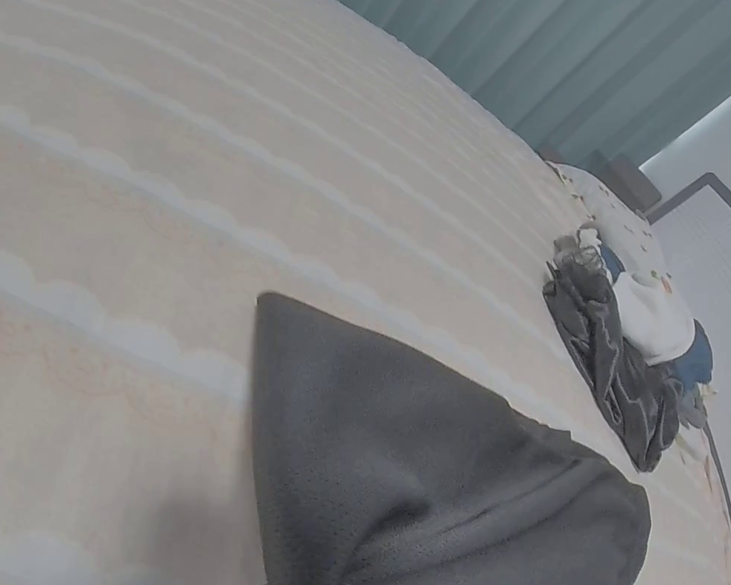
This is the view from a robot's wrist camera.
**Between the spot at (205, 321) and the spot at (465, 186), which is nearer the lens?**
The spot at (205, 321)

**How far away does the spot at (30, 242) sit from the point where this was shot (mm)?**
109 mm

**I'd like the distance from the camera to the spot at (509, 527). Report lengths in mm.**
154 mm

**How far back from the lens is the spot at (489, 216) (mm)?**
434 mm

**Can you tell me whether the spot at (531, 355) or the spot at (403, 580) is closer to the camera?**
The spot at (403, 580)

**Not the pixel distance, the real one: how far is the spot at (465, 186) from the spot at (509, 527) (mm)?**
368 mm

